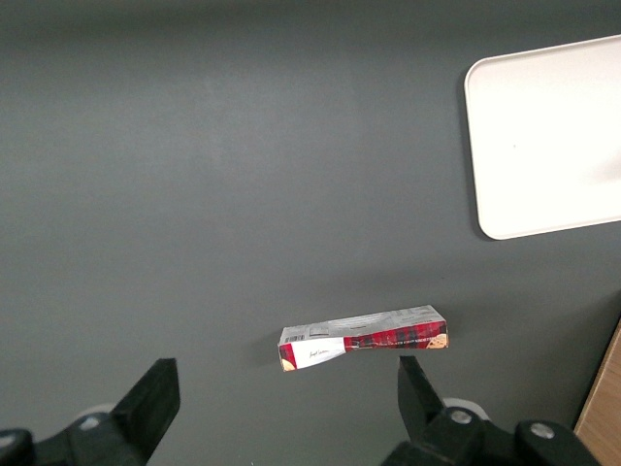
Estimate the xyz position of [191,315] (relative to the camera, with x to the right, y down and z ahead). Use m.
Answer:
(-0.195, 0.123, 0.602)

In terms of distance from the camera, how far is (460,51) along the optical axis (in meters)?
0.54

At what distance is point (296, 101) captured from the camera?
55.6cm

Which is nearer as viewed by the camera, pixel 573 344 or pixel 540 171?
pixel 540 171

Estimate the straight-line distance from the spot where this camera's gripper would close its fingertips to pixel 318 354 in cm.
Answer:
36.7

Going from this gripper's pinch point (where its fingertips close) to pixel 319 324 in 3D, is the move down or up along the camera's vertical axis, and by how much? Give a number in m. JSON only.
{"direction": "down", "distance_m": 0.083}

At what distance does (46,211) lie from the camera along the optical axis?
1.903 feet

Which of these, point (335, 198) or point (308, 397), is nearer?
point (335, 198)

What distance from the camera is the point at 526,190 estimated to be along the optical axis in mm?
570

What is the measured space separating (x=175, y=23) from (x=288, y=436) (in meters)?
0.67

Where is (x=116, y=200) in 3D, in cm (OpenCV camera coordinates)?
(-30.3, -5.8, 57.7)

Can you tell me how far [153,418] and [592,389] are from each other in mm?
717

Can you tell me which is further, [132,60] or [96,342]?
[96,342]

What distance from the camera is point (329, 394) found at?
0.62 m

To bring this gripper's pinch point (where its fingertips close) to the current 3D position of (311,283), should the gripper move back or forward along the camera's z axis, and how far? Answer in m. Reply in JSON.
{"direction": "forward", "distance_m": 0.430}

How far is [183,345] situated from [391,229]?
0.38 m

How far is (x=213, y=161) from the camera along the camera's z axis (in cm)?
56.8

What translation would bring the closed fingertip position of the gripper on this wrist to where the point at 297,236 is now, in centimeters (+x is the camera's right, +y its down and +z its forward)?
(-1.2, -5.5, 42.0)

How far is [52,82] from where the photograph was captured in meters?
0.55

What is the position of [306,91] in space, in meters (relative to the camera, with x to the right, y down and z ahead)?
(-0.010, -0.216, 0.554)

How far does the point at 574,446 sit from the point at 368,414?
23.03 inches

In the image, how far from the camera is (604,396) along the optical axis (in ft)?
1.88

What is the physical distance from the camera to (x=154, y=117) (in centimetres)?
55.9

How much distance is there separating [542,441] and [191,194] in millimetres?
554

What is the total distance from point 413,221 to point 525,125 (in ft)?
0.71
